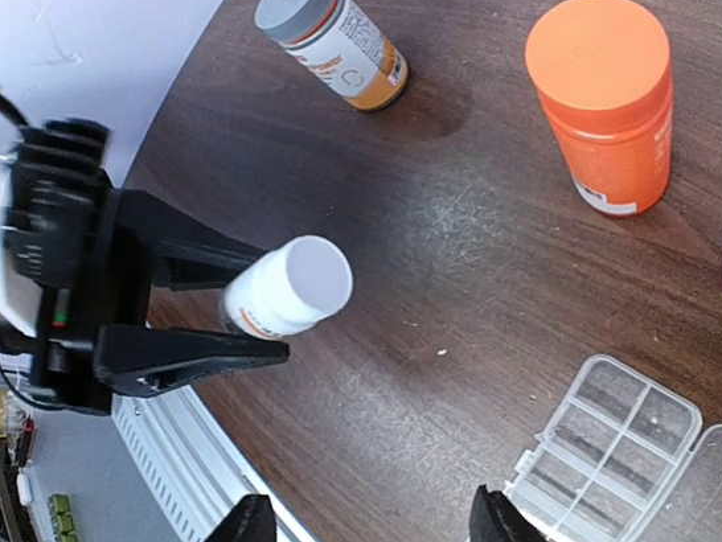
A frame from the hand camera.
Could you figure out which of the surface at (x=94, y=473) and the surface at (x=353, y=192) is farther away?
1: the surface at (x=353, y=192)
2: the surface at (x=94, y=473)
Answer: 2
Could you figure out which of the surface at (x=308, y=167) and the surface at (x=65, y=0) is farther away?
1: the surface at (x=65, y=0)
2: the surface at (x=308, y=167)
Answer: 1
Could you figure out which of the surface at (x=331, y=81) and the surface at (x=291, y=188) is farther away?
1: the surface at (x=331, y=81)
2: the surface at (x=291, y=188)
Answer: 2
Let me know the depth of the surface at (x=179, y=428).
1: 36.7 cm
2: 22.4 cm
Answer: 1
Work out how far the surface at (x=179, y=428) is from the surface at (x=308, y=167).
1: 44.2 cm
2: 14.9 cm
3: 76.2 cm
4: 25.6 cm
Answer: 4
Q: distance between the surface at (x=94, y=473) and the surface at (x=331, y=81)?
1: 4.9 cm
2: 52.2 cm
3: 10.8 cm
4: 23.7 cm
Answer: 2
